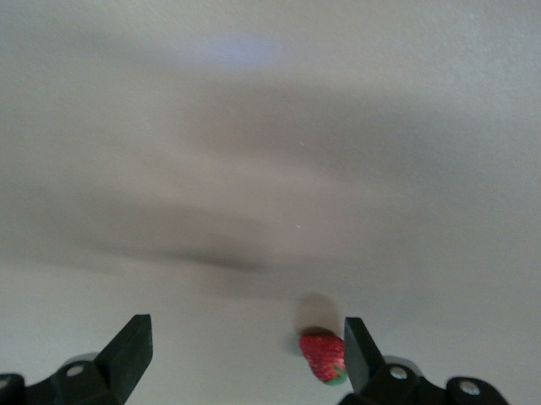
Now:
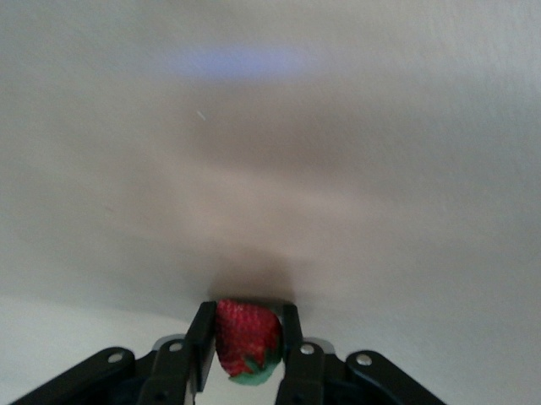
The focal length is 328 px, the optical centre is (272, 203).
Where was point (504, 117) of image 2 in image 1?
[466, 220]
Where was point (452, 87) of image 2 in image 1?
[439, 207]
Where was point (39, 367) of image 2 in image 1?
[152, 389]
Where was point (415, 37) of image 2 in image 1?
[420, 184]
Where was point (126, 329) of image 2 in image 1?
[225, 356]
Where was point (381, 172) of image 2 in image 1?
[400, 250]
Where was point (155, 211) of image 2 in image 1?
[261, 279]
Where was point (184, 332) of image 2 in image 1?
[266, 355]
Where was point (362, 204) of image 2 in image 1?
[388, 268]
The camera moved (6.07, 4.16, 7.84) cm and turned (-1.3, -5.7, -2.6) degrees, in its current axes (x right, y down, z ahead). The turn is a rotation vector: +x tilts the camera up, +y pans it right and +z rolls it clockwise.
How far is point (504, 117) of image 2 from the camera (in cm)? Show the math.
Same point in image 1: (466, 220)
Lens distortion: small
Corrected for the turn = (466, 220) rotated by (1.3, 5.7, 2.6) degrees = (512, 224)
Parallax in y = 224 - 117 = 107 px
Pixels from centre = 224 - 203 = 21 px
Depth = (focal length * move down - pixels from centre * move ahead) / parallax = (328 * 4.16 - 21 * 7.84) / 107 = (1364.48 - 164.64) / 107 = 1199.84 / 107 = 11.2 cm
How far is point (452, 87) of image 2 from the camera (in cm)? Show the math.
Same point in image 1: (439, 207)
Lens distortion: small
Corrected for the turn = (439, 207) rotated by (1.3, 5.7, 2.6) degrees = (482, 208)
Parallax in y = 208 - 87 = 121 px
Pixels from centre = 208 - 203 = 5 px
Depth = (focal length * move down - pixels from centre * move ahead) / parallax = (328 * 4.16 - 5 * 7.84) / 121 = (1364.48 - 39.2) / 121 = 1325.28 / 121 = 11.0 cm
